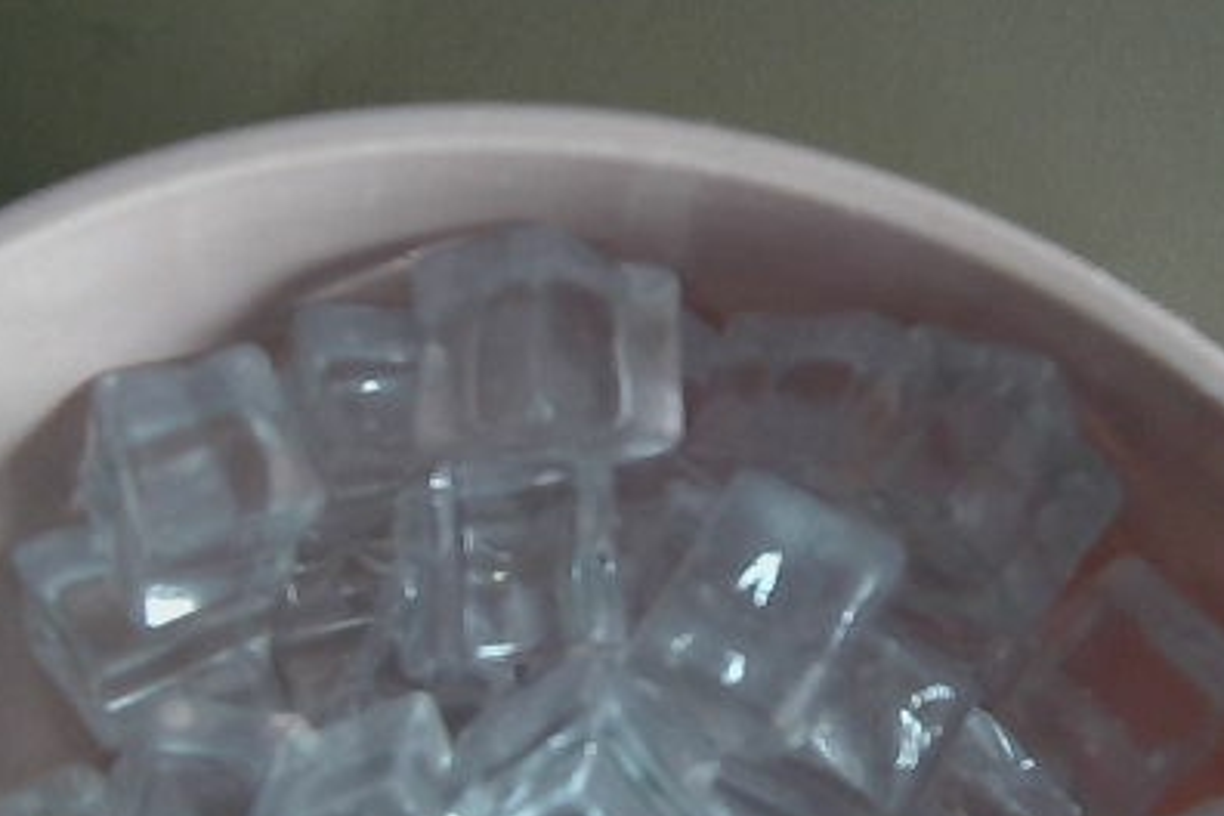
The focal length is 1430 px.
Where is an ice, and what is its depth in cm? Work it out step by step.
Position in the image: (202, 493)
Endpoints: (162, 366), (234, 599)
Size in the image = √((234 − 162)² + (599 − 366)²) = 244 px
Physical size ≈ 2.9 cm
Distance from the camera = focal length × physical size ÷ size in the image = 1430 × 2.9 ÷ 244 = 17.0 cm
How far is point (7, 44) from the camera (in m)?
0.213
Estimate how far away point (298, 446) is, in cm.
16.3
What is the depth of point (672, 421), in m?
0.157
